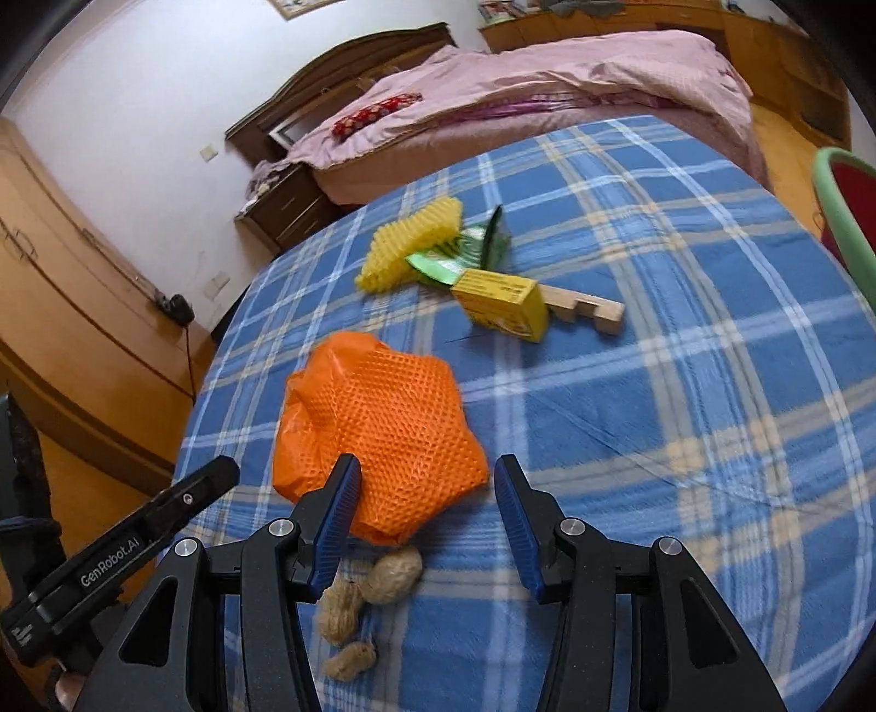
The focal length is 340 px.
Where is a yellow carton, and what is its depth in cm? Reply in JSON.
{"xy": [506, 302], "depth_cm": 13.9}
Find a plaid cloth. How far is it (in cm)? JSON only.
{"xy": [670, 401], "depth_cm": 10.6}
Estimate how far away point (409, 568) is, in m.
0.112
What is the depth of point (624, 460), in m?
0.105
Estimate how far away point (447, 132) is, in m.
0.828
